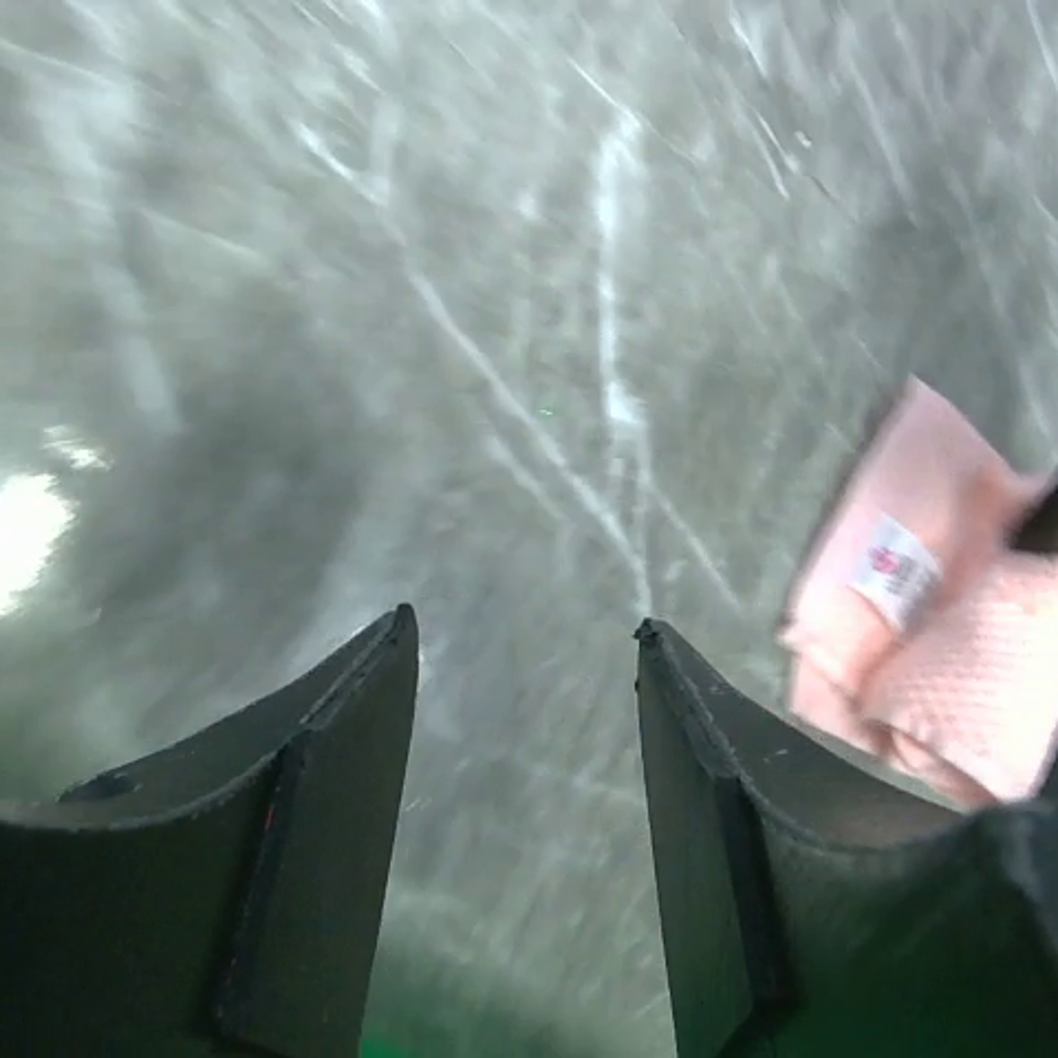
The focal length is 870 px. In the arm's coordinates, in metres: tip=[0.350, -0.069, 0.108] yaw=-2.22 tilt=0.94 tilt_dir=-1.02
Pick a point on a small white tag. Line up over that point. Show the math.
Small white tag: at (900, 571)
Where the gripper would land: (380, 587)
Error right in the picture ~ 0.201 m
Error up in the picture ~ 0.000 m
Picture right, in the arm's axes = (cos(yaw), sin(yaw)) = (cos(-2.22), sin(-2.22)) = (-0.605, -0.797)
Picture up, in the arm's axes = (-sin(yaw), cos(yaw)) = (0.797, -0.605)
Move = error right * picture right + error up * picture up = 0.201 * (-0.605, -0.797) + 0.000 * (0.797, -0.605) = (-0.122, -0.160) m
Goal = tip + move = (0.350, -0.069) + (-0.122, -0.160) = (0.228, -0.229) m
Distance to move = sqrt((-0.122)**2 + (-0.160)**2) = 0.201 m
Already lined up (within 0.02 m)? 0.201 >= 0.02, so no
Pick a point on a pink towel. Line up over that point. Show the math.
Pink towel: at (933, 638)
Where the gripper would land: (380, 587)
Error right in the picture ~ 0.199 m
Error up in the picture ~ -0.022 m
Picture right, in the arm's axes = (cos(yaw), sin(yaw)) = (cos(-2.22), sin(-2.22)) = (-0.605, -0.797)
Picture up, in the arm's axes = (-sin(yaw), cos(yaw)) = (0.797, -0.605)
Move = error right * picture right + error up * picture up = 0.199 * (-0.605, -0.797) + (-0.022) * (0.797, -0.605) = (-0.138, -0.145) m
Goal = tip + move = (0.350, -0.069) + (-0.138, -0.145) = (0.212, -0.214) m
Distance to move = sqrt((-0.138)**2 + (-0.145)**2) = 0.200 m
Already lined up (within 0.02 m)? 0.200 >= 0.02, so no
